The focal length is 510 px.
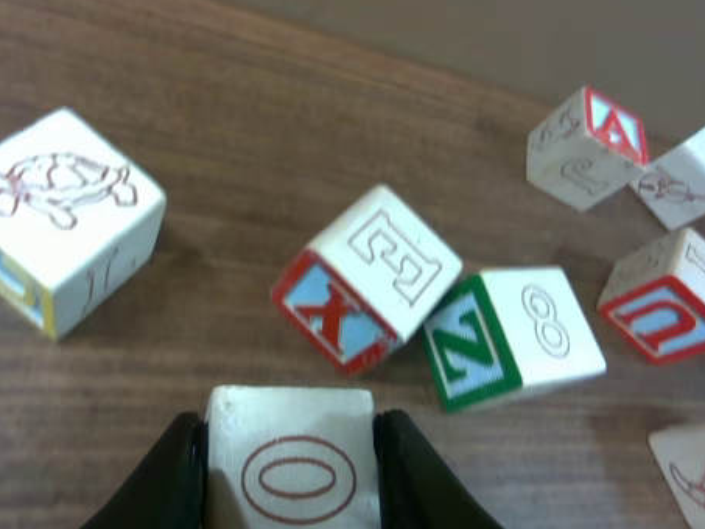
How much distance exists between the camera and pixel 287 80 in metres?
0.18

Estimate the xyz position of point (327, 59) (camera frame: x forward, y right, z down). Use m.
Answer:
(0.193, -0.010, -0.079)

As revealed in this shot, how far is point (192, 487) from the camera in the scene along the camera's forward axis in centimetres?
7.7

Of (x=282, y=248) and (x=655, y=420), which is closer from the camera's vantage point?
(x=282, y=248)

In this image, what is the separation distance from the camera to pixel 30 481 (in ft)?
0.30

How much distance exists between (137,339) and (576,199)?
17.8 centimetres

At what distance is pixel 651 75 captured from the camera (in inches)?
9.84

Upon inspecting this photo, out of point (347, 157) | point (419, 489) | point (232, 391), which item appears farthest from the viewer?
point (347, 157)

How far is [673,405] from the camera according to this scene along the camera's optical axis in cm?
18.7

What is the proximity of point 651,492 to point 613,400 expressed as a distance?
1.10 inches

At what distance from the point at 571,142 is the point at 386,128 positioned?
0.07 meters

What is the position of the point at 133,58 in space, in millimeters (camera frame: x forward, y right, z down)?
(151, -69, -65)

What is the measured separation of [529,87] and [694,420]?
0.502ft

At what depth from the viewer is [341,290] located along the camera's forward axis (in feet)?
0.37

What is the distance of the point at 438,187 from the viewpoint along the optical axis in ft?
0.61

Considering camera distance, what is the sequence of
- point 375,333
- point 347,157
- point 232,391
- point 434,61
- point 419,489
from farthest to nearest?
point 434,61 → point 347,157 → point 375,333 → point 232,391 → point 419,489

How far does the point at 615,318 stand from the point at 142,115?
174mm

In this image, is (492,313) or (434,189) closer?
(492,313)

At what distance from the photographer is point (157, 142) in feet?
0.46

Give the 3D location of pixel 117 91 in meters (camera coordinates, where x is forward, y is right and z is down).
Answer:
(0.143, -0.070, -0.052)

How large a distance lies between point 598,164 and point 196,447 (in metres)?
0.18

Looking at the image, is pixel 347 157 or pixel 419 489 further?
pixel 347 157

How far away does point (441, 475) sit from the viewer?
0.07 m
